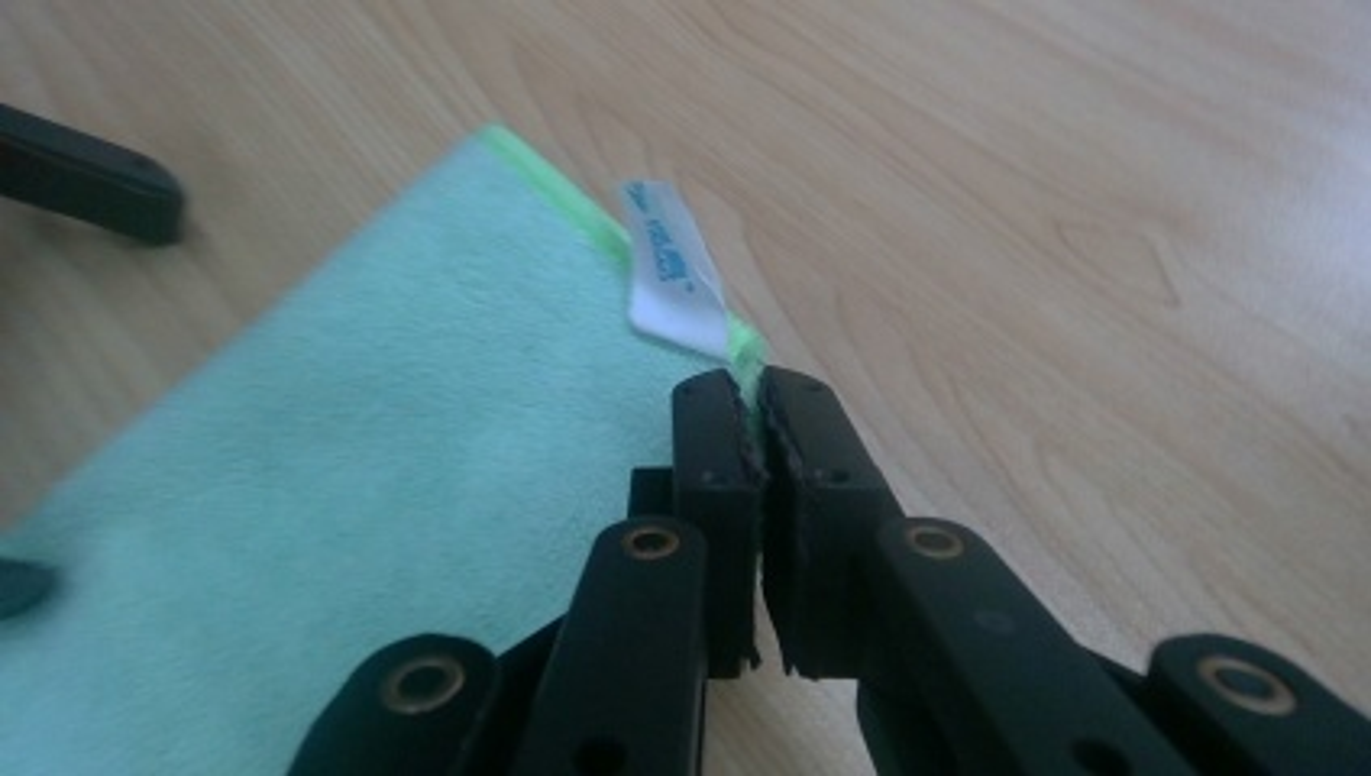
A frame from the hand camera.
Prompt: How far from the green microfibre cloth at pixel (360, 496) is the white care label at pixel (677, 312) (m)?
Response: 0.075 m

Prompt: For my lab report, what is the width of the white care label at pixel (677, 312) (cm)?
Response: 1.9 cm

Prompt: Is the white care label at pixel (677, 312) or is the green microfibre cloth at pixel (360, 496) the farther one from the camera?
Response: the white care label

